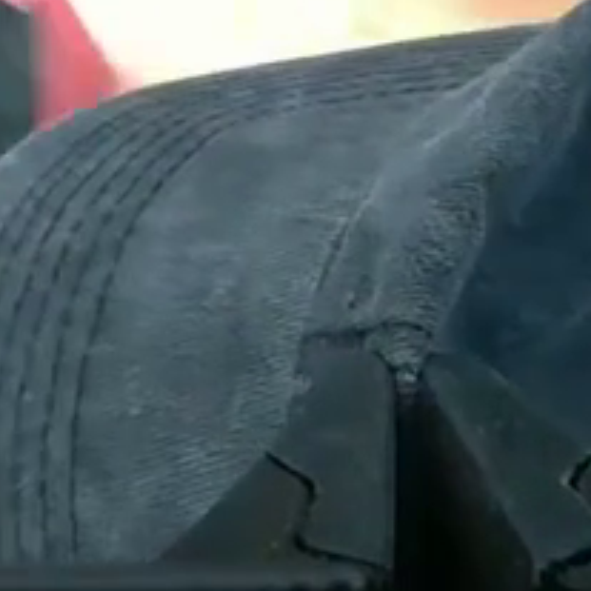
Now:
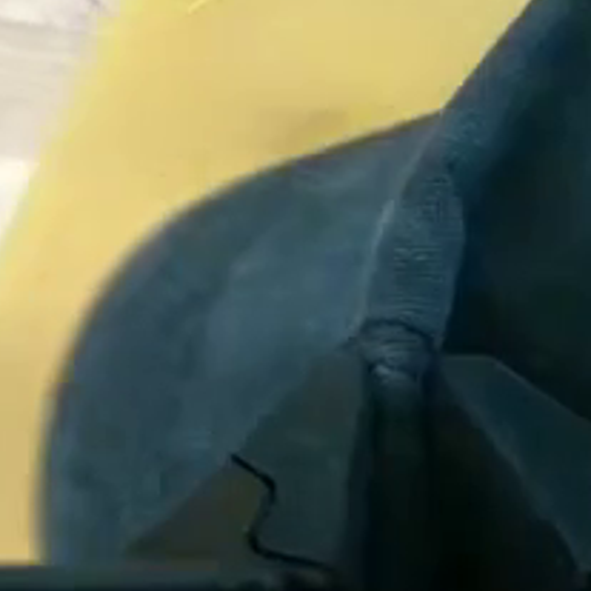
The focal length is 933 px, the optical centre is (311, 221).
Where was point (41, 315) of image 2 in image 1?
hidden
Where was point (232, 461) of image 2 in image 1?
on the gripper
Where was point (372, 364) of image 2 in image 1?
on the gripper
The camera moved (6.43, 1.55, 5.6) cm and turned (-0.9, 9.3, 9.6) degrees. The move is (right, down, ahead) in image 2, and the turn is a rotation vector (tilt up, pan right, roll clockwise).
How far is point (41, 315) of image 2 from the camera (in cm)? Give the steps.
In image 1: hidden, so can't triangulate
Depth ≈ 25.2 cm
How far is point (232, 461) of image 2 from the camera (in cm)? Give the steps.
In image 1: it moves with the camera, so can't triangulate
Depth ≈ 7.5 cm
